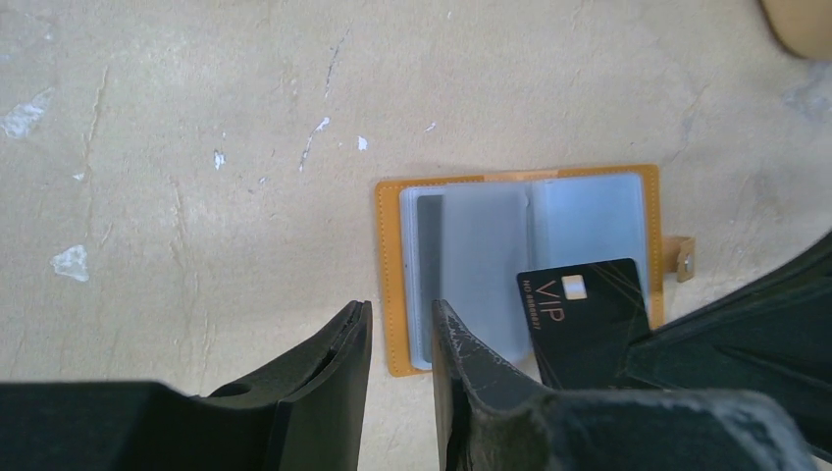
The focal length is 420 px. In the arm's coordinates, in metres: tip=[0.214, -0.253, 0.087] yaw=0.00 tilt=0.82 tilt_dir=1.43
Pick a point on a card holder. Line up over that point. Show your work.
Card holder: at (487, 231)
Where the gripper would land: (385, 283)
Error right in the image ≈ 0.051 m
Error up in the image ≈ 0.027 m
Image right, in the arm's axes = (cos(yaw), sin(yaw)) = (cos(0.00), sin(0.00)) = (1.000, 0.000)
Image up, in the arm's axes = (-sin(yaw), cos(yaw)) = (0.000, 1.000)
Move = error right × image right + error up × image up = 0.051 × (1.000, 0.000) + 0.027 × (0.000, 1.000) = (0.051, 0.027) m
New position = tip + move = (0.214, -0.253) + (0.051, 0.027) = (0.265, -0.226) m
Length of the move = √(0.051² + 0.027²) = 0.058 m
Lined up before moving (within 0.02 m)? 0.058 ≥ 0.02, so no
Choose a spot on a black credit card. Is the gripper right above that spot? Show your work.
Black credit card: at (582, 298)
Where the gripper would land: (385, 283)
Error right in the image ≈ 0.082 m
Error up in the image ≈ -0.002 m
Image right, in the arm's axes = (cos(yaw), sin(yaw)) = (cos(0.00), sin(0.00)) = (1.000, 0.000)
Image up, in the arm's axes = (-sin(yaw), cos(yaw)) = (0.000, 1.000)
Move = error right × image right + error up × image up = 0.082 × (1.000, 0.000) + (-0.002) × (0.000, 1.000) = (0.082, -0.002) m
New position = tip + move = (0.214, -0.253) + (0.082, -0.002) = (0.296, -0.255) m
Length of the move = √(0.082² + (-0.002)²) = 0.082 m
Lined up (within 0.02 m)? 0.082 ≥ 0.02, so no
